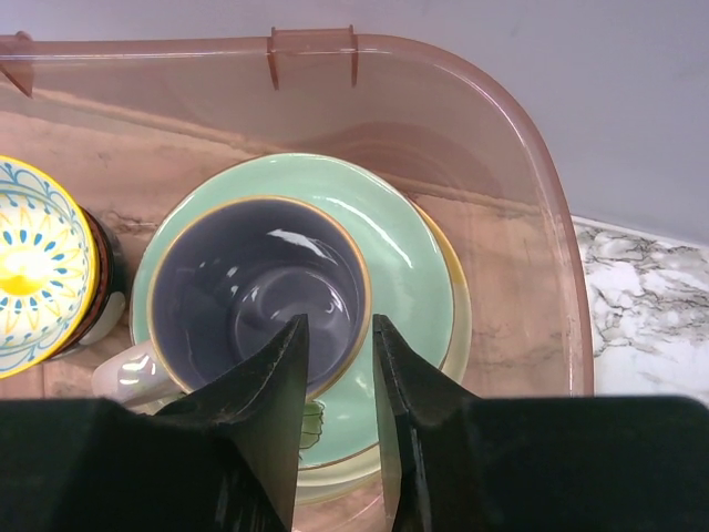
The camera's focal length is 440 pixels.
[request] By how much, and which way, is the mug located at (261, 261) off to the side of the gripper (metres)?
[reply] 0.036 m left.
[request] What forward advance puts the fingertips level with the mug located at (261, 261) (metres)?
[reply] 0.046 m.
